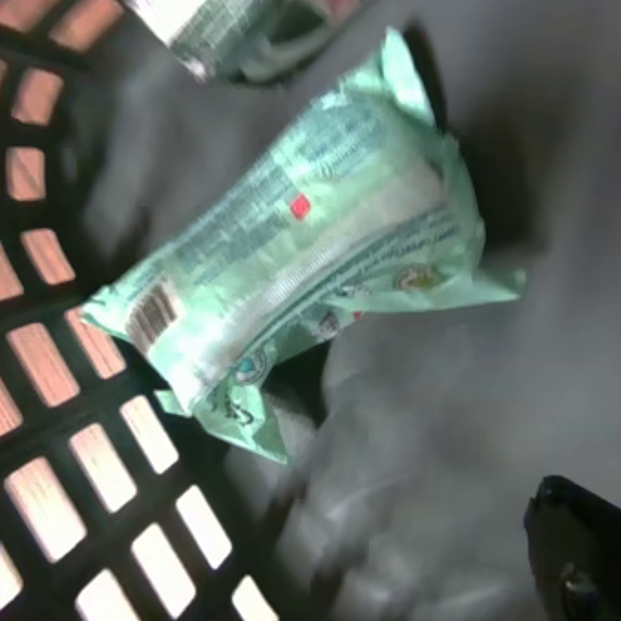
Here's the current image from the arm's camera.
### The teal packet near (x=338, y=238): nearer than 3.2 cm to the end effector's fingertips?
no

